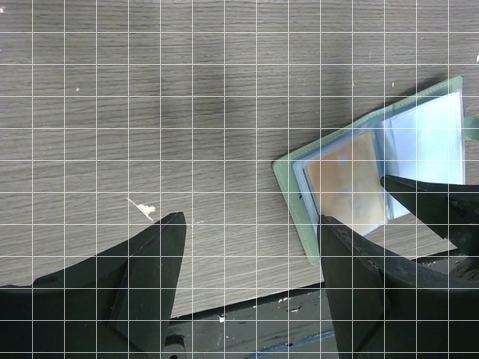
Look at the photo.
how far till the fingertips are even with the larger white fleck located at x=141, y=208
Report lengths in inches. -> 1.6 in.
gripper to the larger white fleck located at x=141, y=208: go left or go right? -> Left.
